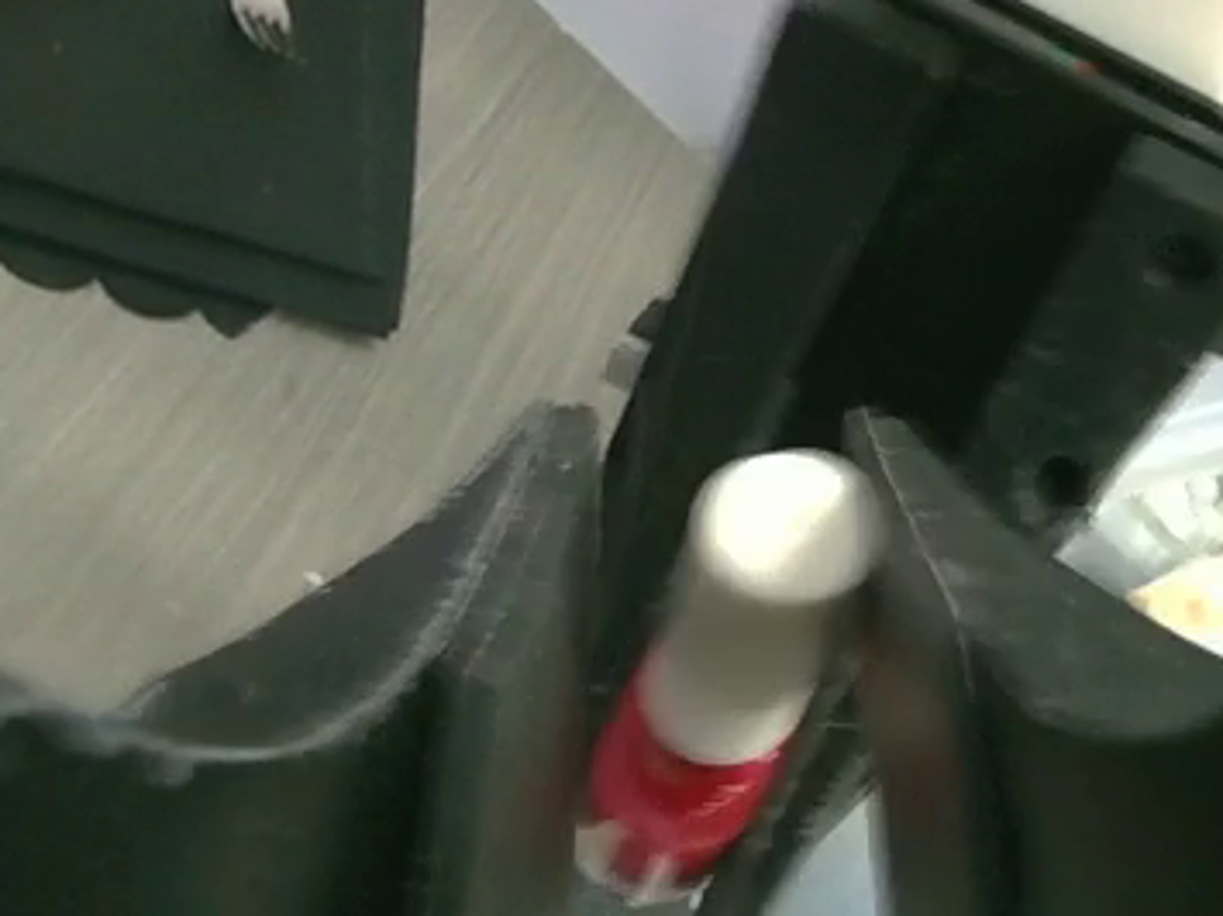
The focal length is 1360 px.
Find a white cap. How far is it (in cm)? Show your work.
Location: (787, 538)
Edges: (681, 586), (827, 627)
Span in the image = sqrt((827 - 681)**2 + (627 - 586)**2) = 152 px
True span ~ 1.4 cm
Depth = focal length * true span / span in the image = 1360 * 1.4 / 152 = 12.5 cm
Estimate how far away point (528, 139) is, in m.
0.69
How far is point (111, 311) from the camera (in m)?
0.49
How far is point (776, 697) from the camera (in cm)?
13.4
